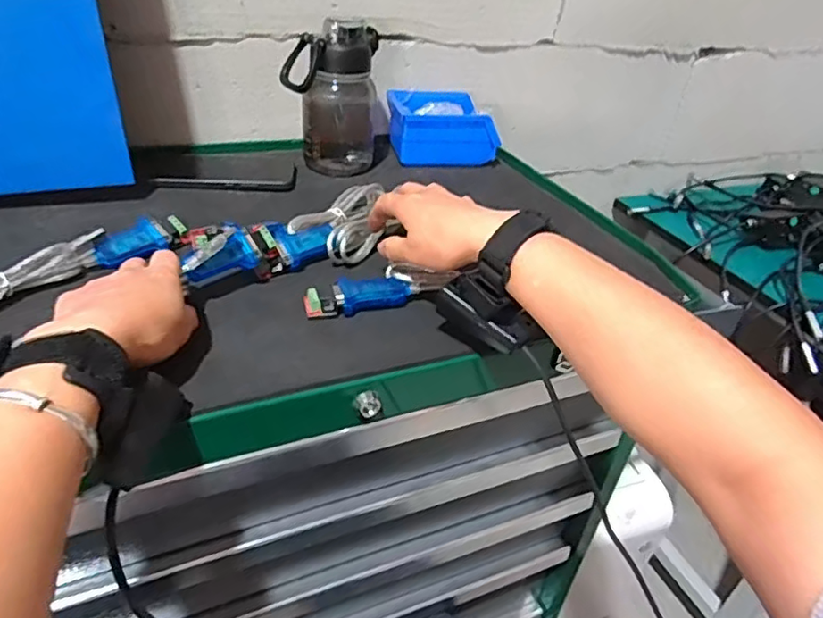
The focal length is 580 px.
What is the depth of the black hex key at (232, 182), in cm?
67.5
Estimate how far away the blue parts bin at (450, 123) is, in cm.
79.7
